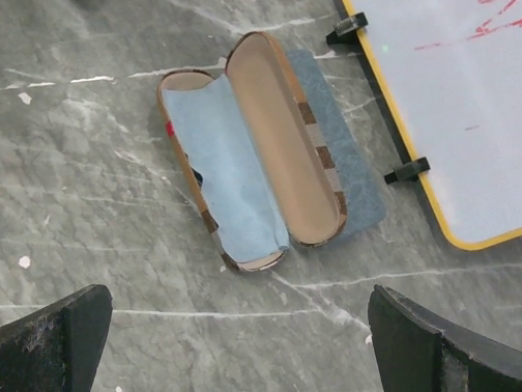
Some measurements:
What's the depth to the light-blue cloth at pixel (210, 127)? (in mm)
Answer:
331mm
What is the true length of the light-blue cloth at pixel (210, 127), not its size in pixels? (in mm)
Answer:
137mm
